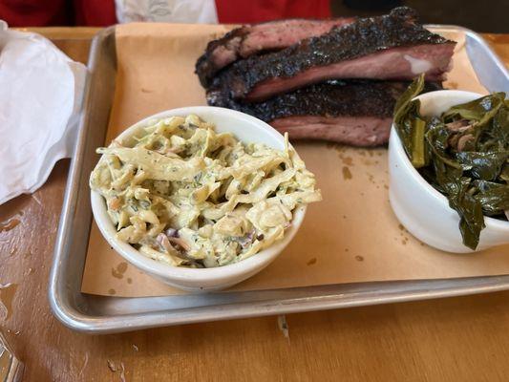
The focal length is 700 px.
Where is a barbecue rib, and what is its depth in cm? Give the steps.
Pixel: (344, 58)
Edge pixels: (212, 83), (453, 41)
Size in pixels = √((453 - 212)² + (83 - 41)²) = 245 px
Real size ≈ 15.0 cm
Distance from the camera = focal length × real size / size in pixels = 700 × 15.0 / 245 = 42.9 cm
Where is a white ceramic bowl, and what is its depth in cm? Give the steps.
Pixel: (215, 274)
Edge pixels: (171, 284), (243, 114)
Size in pixels = √((243 - 171)² + (284 - 114)²) = 185 px
Real size ≈ 8.7 cm
Distance from the camera = focal length × real size / size in pixels = 700 × 8.7 / 185 = 32.9 cm
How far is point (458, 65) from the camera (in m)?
0.489
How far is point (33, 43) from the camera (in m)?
0.450
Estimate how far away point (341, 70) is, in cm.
43.3
